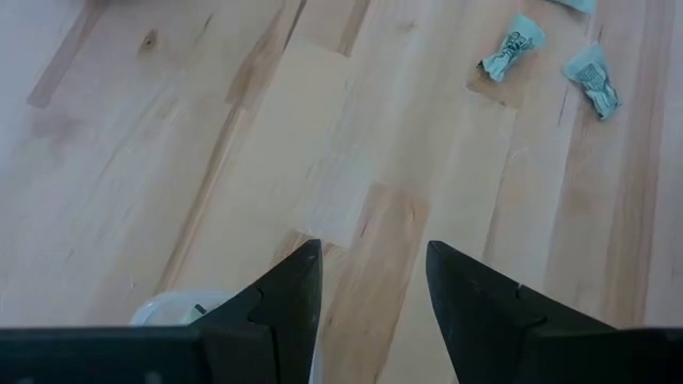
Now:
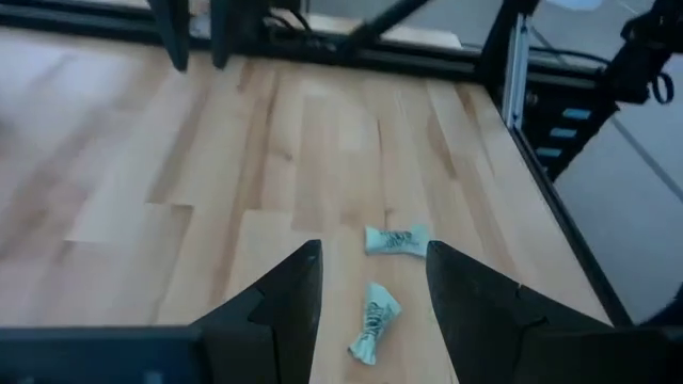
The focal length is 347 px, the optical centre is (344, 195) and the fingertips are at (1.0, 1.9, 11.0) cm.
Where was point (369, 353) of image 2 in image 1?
[500, 70]
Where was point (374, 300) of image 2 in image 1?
[517, 30]
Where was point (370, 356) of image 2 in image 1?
[499, 73]
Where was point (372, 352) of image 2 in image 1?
[503, 70]
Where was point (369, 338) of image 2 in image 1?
[504, 57]
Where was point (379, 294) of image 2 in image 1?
[524, 27]
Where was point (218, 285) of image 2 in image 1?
out of view
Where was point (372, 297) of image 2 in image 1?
[516, 28]
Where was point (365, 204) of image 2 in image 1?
out of view
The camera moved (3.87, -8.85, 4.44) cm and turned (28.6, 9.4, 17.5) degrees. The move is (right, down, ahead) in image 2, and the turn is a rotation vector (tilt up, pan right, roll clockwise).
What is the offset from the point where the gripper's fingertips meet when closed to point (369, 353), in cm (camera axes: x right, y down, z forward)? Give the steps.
Same point in image 1: (500, 70)
Lens distortion: small
With the camera's turn undone = (500, 70) rotated by (-28.6, -9.4, -17.5) degrees = (413, 220)
Parallax in y = 220 - 353 = -133 px
Pixels from centre = 220 - 195 = 25 px
Depth = (focal length × move down - pixels from centre × move ahead) / parallax = (347 × (-8.85) - 25 × 4.44) / (-133) = (-3070.95 - 111) / (-133) = -3181.95 / (-133) = 23.9 cm
Right of the camera = (x - centre x) × depth / focal length = (369 - 344) × 23.9 / 347 = 1.7 cm
Down from the camera = (y - centre y) × depth / focal length = (353 - 195) × 23.9 / 347 = 10.9 cm
Offset = (right, down, depth) - fingertips = (1.7, 10.9, 23.9) - (1.0, 1.9, 11.0) = (0.7, 9.0, 12.9) cm
Would closing now pinch that exact spot? no
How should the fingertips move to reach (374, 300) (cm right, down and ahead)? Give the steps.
Same point in image 1: (517, 30)
Lens distortion: small
With the camera's turn undone = (517, 30) rotated by (-28.6, -9.4, -17.5) degrees = (412, 187)
Parallax in y = 187 - 300 = -113 px
Pixels from centre = 187 - 195 = -8 px
Depth = (focal length × move down - pixels from centre × move ahead) / parallax = (347 × (-8.85) - (-8) × 4.44) / (-113) = (-3070.95 - (-35.52)) / (-113) = -3035.43 / (-113) = 26.9 cm
Right of the camera = (x - centre x) × depth / focal length = (374 - 344) × 26.9 / 347 = 2.3 cm
Down from the camera = (y - centre y) × depth / focal length = (300 - 195) × 26.9 / 347 = 8.1 cm
Offset = (right, down, depth) - fingertips = (2.3, 8.1, 26.9) - (1.0, 1.9, 11.0) = (1.3, 6.2, 15.9) cm
Would closing now pinch that exact spot? no
